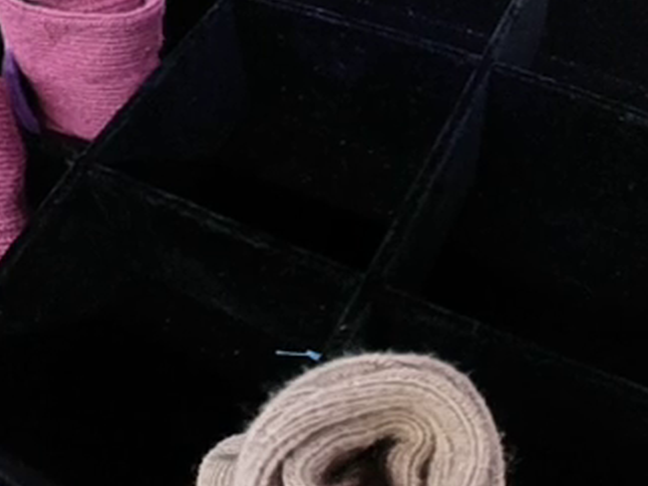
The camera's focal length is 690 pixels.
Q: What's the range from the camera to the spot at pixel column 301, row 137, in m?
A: 0.226 m.
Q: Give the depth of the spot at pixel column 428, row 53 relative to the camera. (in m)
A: 0.183 m.
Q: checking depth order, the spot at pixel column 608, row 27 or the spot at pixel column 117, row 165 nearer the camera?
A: The spot at pixel column 117, row 165.
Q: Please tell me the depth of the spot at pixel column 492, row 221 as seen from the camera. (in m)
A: 0.206 m.
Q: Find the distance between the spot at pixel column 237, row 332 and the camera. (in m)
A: 0.192 m.
